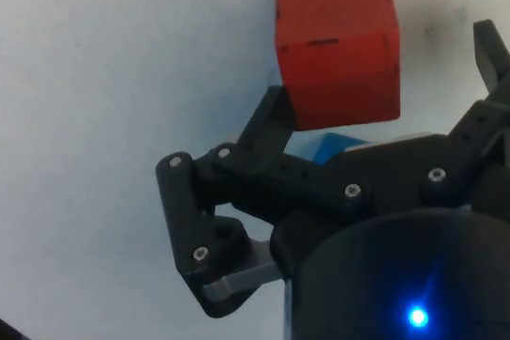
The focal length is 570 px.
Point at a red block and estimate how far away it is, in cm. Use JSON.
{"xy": [338, 47], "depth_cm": 21.3}
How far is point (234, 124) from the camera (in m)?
0.32
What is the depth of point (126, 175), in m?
0.35
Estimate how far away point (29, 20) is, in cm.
26.9
